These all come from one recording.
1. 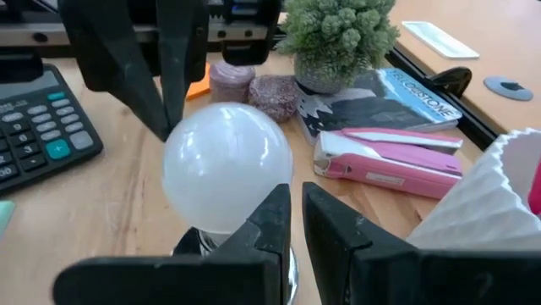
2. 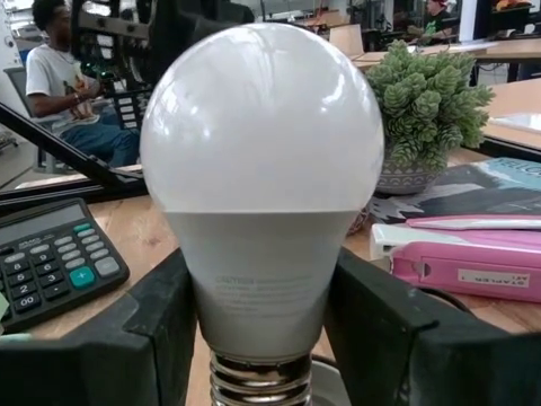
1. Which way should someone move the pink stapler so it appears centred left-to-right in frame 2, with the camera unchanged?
Left
